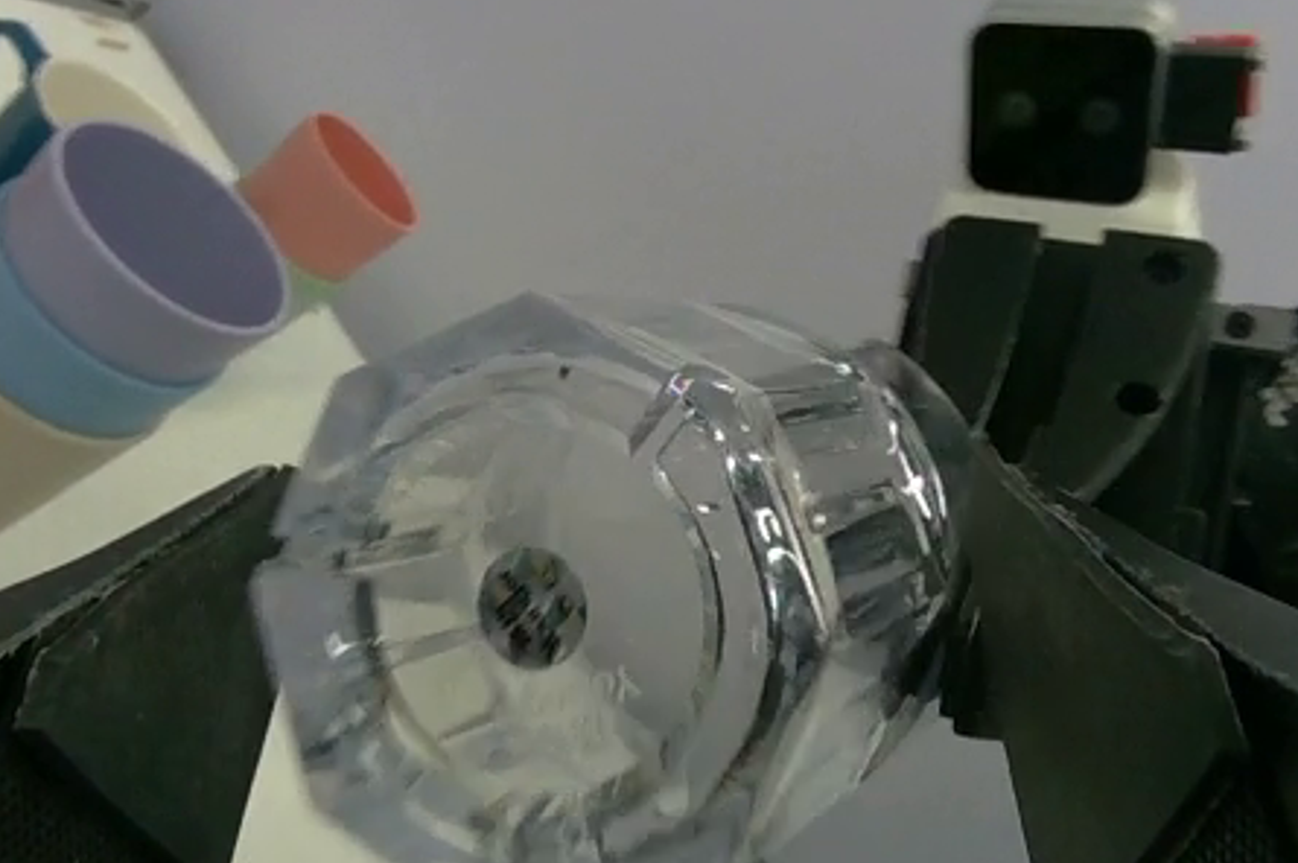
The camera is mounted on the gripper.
Input: In a left-to-right mirrored copy of this picture, which half holds the light blue cup at [24, 357]: left or right?
Output: Right
Input: Measuring x from the photo's centre, increasing to the left, is the lilac cup at [103, 269]'s horizontal error positive or negative?
Output: Positive
